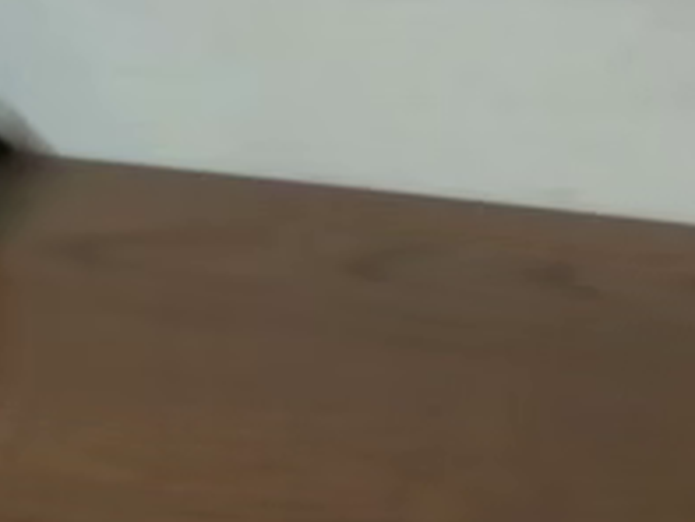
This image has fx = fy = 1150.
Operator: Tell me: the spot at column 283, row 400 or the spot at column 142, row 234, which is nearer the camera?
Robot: spot at column 283, row 400
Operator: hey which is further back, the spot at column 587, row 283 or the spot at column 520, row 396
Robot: spot at column 587, row 283
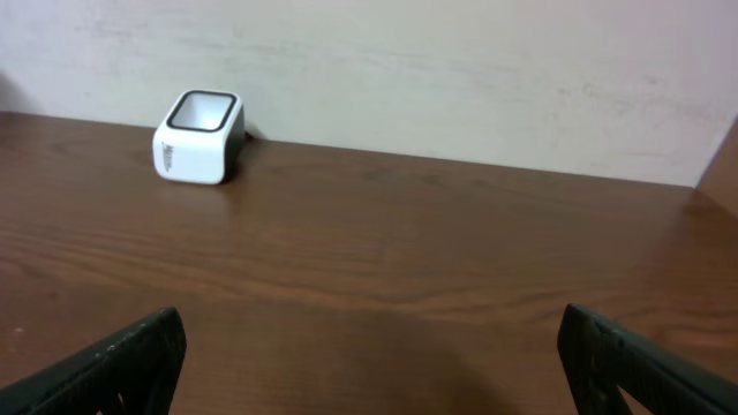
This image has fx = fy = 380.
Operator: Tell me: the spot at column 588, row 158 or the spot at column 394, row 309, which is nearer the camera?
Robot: spot at column 394, row 309
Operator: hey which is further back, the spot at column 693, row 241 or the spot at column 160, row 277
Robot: spot at column 693, row 241
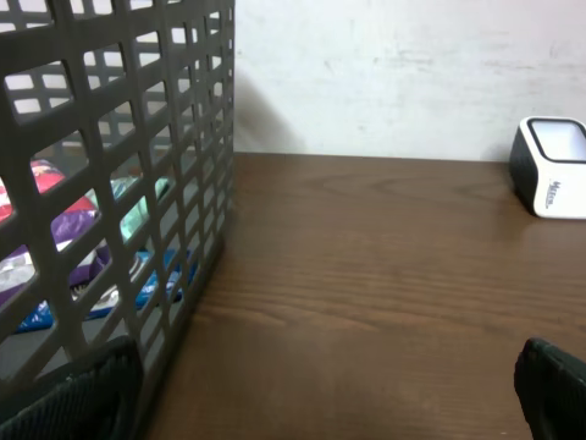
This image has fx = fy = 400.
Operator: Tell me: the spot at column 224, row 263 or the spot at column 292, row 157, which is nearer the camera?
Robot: spot at column 224, row 263
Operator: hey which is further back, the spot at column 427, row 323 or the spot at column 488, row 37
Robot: spot at column 488, row 37
